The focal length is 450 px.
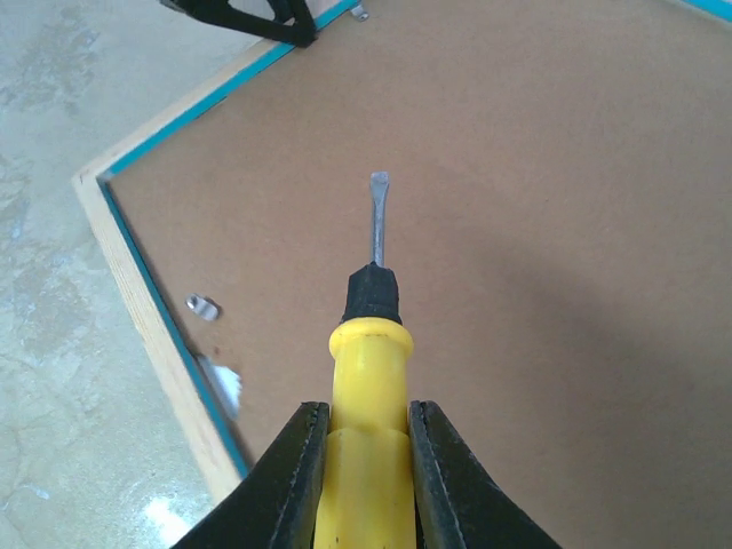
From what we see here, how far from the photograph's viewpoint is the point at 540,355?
0.606 feet

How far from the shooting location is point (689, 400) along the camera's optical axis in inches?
6.60

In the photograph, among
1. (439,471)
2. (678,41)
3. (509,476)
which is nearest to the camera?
(439,471)

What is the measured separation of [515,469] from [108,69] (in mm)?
387

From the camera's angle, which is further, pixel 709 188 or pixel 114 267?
pixel 114 267

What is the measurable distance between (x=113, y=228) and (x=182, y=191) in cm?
4.8

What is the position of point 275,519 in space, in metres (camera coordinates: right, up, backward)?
(-0.011, -0.030, -0.053)

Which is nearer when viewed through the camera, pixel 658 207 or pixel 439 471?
pixel 439 471

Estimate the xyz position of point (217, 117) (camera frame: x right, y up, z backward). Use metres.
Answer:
(-0.097, 0.101, -0.290)

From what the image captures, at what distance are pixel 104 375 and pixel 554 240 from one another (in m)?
0.233

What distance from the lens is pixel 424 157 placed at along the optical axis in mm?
235

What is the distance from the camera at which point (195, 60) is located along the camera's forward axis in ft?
1.051

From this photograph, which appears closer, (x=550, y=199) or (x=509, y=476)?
(x=509, y=476)

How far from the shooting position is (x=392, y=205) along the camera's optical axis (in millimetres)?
229

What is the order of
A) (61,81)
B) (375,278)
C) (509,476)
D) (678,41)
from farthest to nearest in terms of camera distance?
(61,81) → (678,41) → (509,476) → (375,278)

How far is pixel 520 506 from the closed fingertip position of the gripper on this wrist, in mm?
106

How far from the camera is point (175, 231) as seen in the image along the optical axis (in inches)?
10.17

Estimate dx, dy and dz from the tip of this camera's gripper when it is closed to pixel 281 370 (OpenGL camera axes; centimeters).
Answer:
(-4.0, -1.2, -11.3)

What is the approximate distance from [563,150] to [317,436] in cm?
19.6

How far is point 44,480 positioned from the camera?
0.710ft

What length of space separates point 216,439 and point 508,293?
147 mm

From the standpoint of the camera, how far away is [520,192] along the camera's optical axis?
0.704 ft

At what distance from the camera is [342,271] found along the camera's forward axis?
22.0cm

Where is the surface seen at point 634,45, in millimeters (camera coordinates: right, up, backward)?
(141, 119, -233)

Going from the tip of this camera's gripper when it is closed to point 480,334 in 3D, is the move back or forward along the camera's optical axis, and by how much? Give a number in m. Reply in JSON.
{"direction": "forward", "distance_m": 0.098}

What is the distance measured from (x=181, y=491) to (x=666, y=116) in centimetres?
28.4

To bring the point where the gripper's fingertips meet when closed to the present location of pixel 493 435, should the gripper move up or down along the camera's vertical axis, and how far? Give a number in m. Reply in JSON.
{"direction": "down", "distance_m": 0.031}
